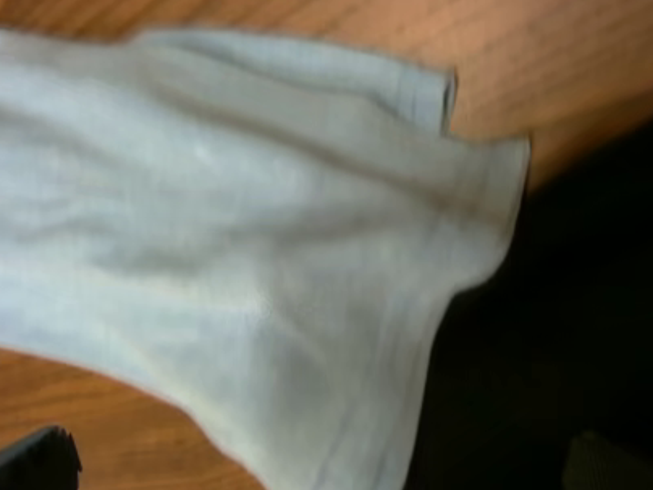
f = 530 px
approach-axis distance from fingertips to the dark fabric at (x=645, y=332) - 5.1 cm
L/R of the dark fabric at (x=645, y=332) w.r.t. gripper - right
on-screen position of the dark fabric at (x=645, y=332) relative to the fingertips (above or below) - above
